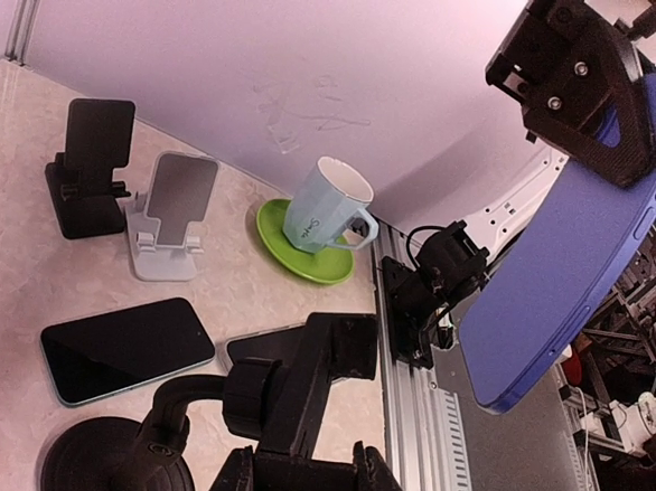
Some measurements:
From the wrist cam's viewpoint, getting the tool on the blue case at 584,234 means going up.
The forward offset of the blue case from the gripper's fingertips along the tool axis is 4 centimeters.
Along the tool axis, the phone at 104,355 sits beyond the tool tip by 17 centimeters.
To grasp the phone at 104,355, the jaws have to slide left.
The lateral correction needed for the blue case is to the right.
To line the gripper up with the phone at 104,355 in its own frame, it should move 16 centimeters left and 10 centimeters down.
